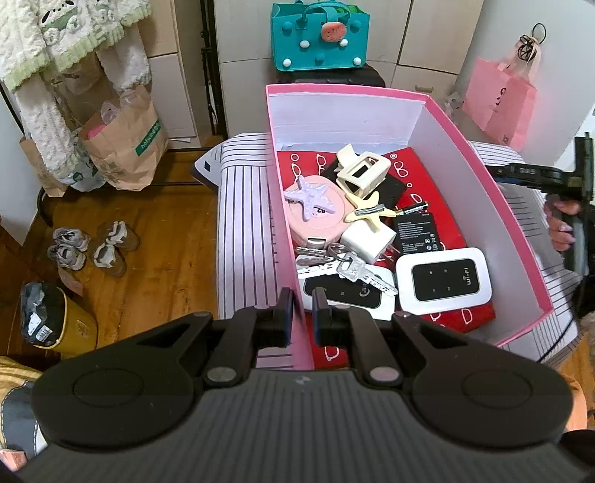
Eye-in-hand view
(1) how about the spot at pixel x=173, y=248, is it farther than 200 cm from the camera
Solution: No
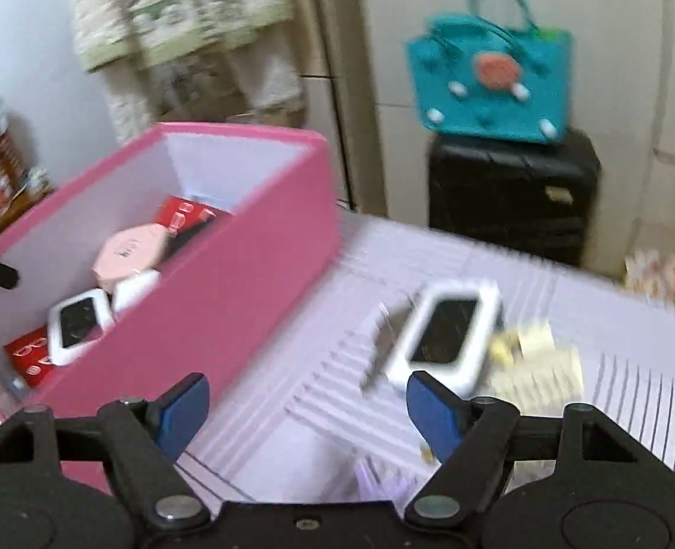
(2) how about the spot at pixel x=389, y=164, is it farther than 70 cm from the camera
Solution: Yes
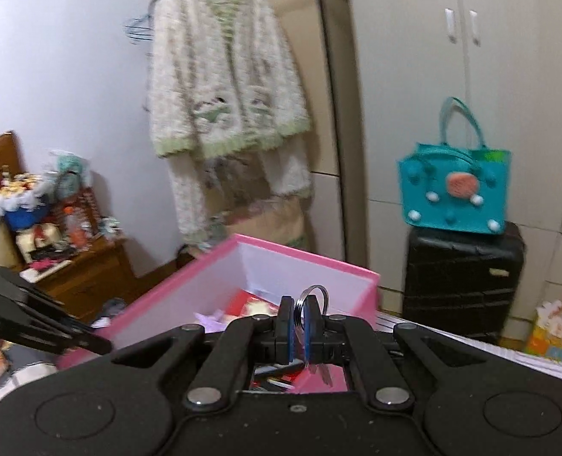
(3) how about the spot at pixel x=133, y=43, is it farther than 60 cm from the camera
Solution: Yes
